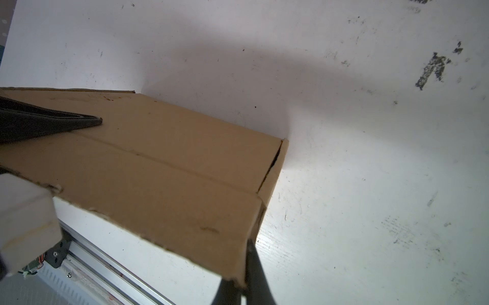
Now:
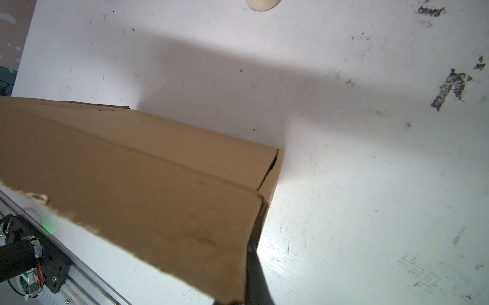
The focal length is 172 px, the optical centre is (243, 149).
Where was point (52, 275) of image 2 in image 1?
[53, 250]
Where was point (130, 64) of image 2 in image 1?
[130, 41]
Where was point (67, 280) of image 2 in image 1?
[68, 256]
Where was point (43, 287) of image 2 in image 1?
[44, 263]
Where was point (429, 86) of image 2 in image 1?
[414, 67]
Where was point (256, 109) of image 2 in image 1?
[258, 87]
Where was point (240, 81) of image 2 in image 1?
[242, 60]
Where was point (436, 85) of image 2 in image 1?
[420, 67]
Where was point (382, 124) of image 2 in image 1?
[372, 102]
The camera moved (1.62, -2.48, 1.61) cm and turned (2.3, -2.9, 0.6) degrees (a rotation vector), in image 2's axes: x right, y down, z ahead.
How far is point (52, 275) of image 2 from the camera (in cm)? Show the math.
Same point in image 1: (53, 250)
Lens distortion: small, but non-square pixels can throw off triangulation
Depth ≈ 36.0 cm
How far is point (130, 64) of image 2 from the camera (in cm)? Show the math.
Same point in image 1: (130, 41)
Lens distortion: small, but non-square pixels can throw off triangulation
Depth ≈ 33.0 cm
